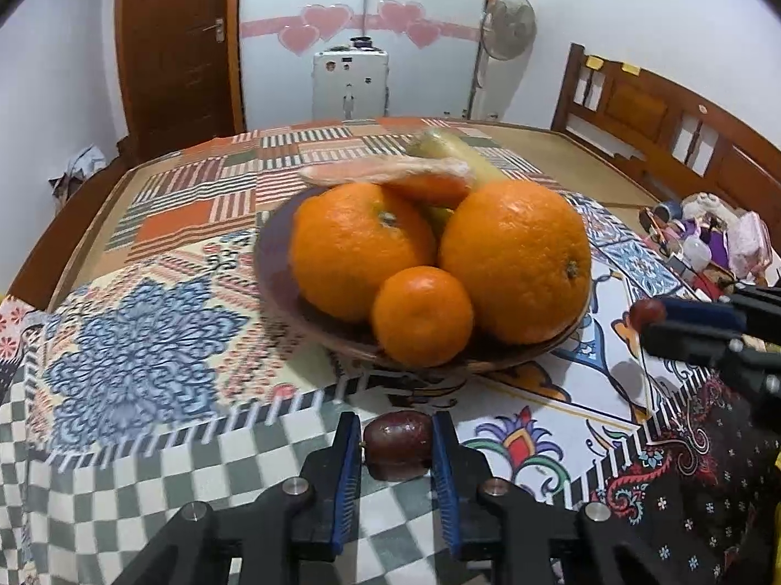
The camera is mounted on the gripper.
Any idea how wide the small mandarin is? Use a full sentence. Measured across, the small mandarin comes to 0.034 m.
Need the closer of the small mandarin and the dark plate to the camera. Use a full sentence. Between the small mandarin and the dark plate, the one more in the foreground is the small mandarin.
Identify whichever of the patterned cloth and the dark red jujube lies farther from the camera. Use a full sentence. Comparing the dark red jujube and the patterned cloth, the more distant object is the patterned cloth.
